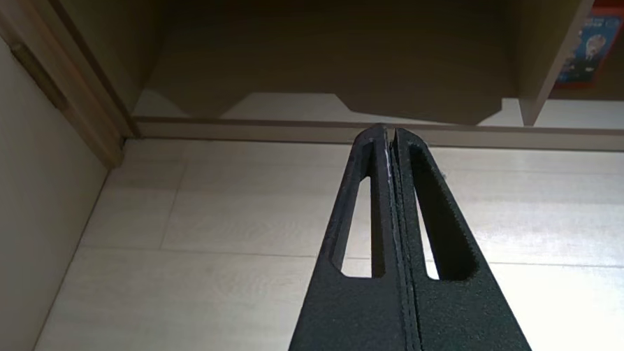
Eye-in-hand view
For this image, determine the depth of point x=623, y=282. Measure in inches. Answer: 28 in.
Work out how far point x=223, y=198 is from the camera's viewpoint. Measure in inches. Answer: 35 in.
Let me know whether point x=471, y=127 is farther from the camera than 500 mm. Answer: Yes.
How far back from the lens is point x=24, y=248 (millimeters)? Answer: 732 mm.
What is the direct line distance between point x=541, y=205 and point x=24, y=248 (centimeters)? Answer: 86 cm.
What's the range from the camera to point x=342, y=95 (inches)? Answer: 35 in.
